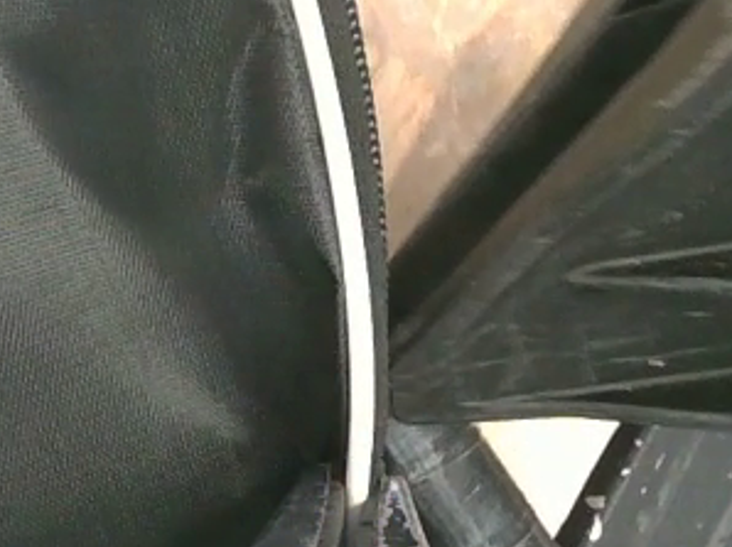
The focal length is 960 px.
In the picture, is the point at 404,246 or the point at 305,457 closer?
the point at 305,457

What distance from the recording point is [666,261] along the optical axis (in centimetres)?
12.7

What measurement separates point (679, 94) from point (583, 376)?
46 millimetres

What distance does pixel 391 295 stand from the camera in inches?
6.31

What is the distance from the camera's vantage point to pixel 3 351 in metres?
0.12

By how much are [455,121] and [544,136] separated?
0.05 metres

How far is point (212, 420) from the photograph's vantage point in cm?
13.6

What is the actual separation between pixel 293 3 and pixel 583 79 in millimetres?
49

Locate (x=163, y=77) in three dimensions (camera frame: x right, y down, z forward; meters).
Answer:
(-0.026, -0.026, 0.129)

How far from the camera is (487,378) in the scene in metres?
0.14

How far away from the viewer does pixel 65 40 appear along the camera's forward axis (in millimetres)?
126

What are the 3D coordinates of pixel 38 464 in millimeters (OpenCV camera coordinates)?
(-43, 25, 125)

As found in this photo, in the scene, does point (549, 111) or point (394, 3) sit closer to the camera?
point (549, 111)

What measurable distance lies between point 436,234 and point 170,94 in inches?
1.97

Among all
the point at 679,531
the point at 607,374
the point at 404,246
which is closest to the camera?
the point at 607,374

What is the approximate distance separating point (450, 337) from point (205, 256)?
3.6 cm

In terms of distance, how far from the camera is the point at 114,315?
0.428 ft

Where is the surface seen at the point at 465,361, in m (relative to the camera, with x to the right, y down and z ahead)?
(0.014, 0.013, 0.138)

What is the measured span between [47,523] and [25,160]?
0.05m

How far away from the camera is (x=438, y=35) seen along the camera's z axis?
0.651 ft

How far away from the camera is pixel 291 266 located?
0.440 ft

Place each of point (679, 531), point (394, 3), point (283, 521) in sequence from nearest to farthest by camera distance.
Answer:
point (283, 521)
point (394, 3)
point (679, 531)

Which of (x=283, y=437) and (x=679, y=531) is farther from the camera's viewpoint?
(x=679, y=531)
